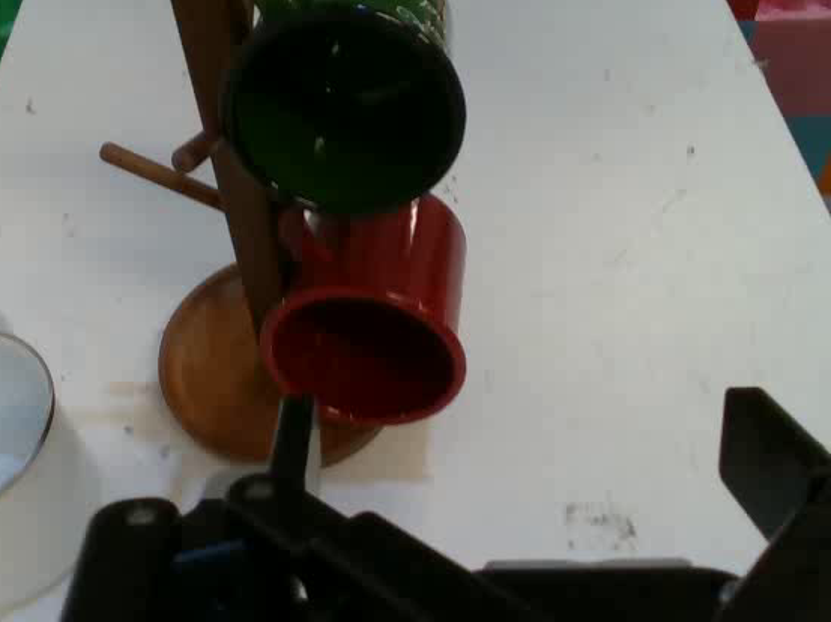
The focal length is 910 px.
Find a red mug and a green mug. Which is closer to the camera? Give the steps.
Red mug: pixel (361, 335), depth ≈ 49.8 cm
Green mug: pixel (344, 111), depth ≈ 40.2 cm
Compare the depths: 40.2 < 49.8
Answer: green mug
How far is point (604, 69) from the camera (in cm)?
69.0
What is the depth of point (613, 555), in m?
0.451
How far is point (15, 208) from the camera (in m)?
0.647
